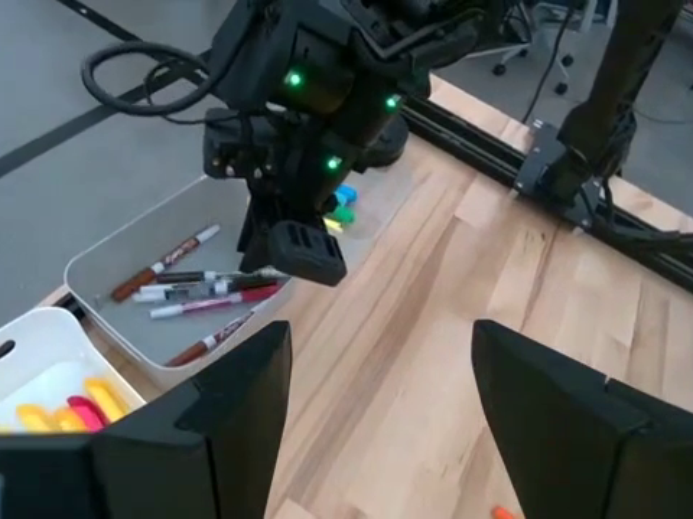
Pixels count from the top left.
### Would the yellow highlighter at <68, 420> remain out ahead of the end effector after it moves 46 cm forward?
No

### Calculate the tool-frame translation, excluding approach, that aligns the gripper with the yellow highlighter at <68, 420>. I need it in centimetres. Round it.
23 cm to the left and 19 cm down, then it's aligned.

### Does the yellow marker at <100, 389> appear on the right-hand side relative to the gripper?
No

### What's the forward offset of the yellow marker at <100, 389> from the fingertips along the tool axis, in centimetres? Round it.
24 cm along the approach axis.

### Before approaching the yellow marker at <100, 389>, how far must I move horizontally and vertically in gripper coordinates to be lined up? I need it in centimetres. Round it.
To center the yellow marker at <100, 389> on the tool axis, the gripper moves 22 cm to the left and 18 cm down.

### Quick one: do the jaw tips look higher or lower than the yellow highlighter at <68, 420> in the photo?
The jaw tips are higher in the photo.

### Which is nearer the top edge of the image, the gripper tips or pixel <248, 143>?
Pixel <248, 143> is nearer the top of the image than the gripper tips.

